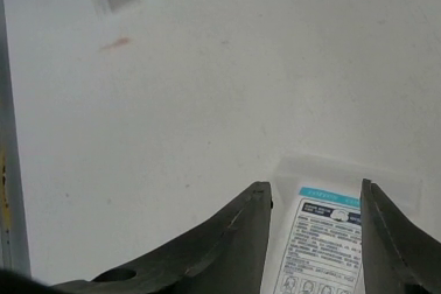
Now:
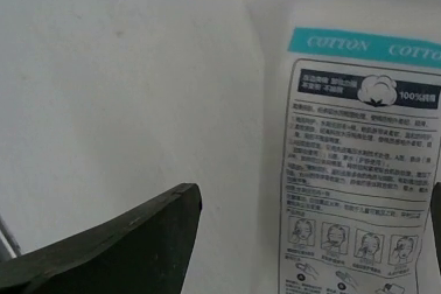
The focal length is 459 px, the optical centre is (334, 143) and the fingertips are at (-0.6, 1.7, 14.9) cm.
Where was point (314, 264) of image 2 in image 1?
out of view
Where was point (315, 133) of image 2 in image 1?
[307, 230]
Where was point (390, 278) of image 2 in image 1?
out of view
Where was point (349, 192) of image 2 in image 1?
[319, 262]
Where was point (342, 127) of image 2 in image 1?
[320, 229]
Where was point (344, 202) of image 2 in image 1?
[316, 267]
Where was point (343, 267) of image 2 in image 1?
out of view
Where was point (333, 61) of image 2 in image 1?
[320, 201]
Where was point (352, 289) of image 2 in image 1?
out of view
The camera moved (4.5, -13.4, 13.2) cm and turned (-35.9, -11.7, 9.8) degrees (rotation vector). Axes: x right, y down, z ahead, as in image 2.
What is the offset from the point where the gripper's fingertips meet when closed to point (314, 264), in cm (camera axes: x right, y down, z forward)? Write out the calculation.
Same point in image 1: out of view, so can't triangulate
Depth by eye ≈ 16.8 cm
Right of the camera = (x − centre x) × depth / focal length = (314 − 334) × 16.8 / 459 = -0.7 cm
Down from the camera = (y − centre y) × depth / focal length = (264 − 143) × 16.8 / 459 = 4.4 cm
Offset = (right, down, depth) − fingertips = (-0.7, 4.4, 16.8) − (-0.6, 1.7, 14.9) = (-0.1, 2.7, 1.9) cm
If I closed now, would that point be between the fingertips? no
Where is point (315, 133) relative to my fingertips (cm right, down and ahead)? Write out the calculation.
Same point in image 1: (307, 230)
Lens distortion: small
Without the rotation = (307, 230) rotated by (35.9, 11.7, -9.8) degrees = (395, -78)
Shift in y = -78 − 133 = -211 px
Pixels from centre = -78 − 143 = -221 px
Depth = (focal length × move down − pixels from centre × move ahead) / shift = (459 × (-13.4) − (-221) × 13.2) / (-211) = (-6150.6 − (-2917.2)) / (-211) = -3233.4 / (-211) = 15.3 cm
Right of the camera = (x − centre x) × depth / focal length = (315 − 334) × 15.3 / 459 = -0.6 cm
Down from the camera = (y − centre y) × depth / focal length = (133 − 143) × 15.3 / 459 = -0.3 cm
Offset = (right, down, depth) − fingertips = (-0.6, -0.3, 15.3) − (-0.6, 1.7, 14.9) = (0.0, -2.0, 0.4) cm
If I closed now, would that point be between the fingertips? no
